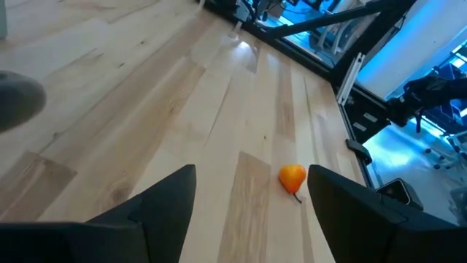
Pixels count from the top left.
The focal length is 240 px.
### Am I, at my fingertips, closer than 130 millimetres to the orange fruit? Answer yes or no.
No

